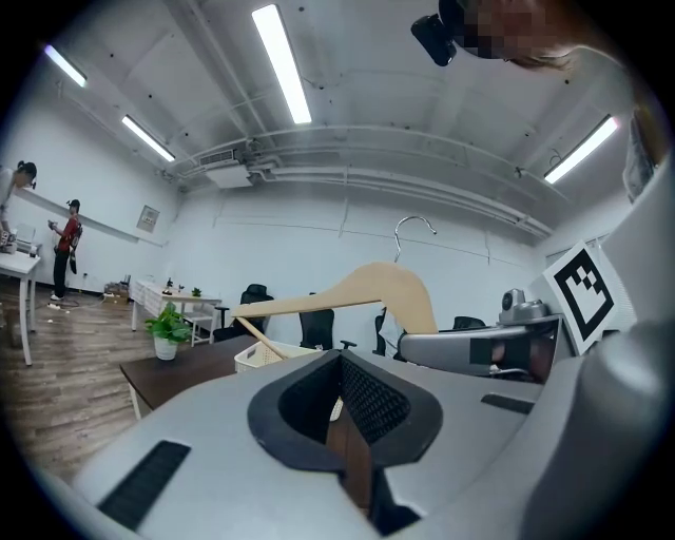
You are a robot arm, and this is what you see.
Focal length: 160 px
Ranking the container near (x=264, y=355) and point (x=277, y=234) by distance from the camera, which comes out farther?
Point (x=277, y=234).
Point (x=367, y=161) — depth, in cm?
233.0 centimeters.
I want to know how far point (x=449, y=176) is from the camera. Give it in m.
2.121 meters.
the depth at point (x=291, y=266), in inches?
93.3 inches.
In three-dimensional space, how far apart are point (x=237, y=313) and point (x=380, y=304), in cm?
205.5 centimeters.
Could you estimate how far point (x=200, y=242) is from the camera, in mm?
2677 millimeters.
